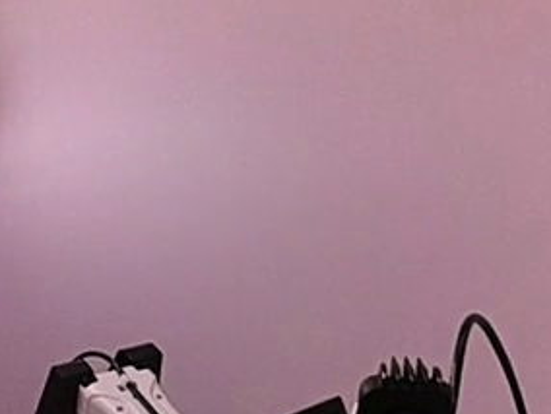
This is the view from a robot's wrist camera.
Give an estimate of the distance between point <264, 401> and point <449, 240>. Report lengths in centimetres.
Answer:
30.3 cm
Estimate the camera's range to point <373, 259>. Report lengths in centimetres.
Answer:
80.1 cm
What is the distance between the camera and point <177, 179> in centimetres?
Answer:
78.1 cm
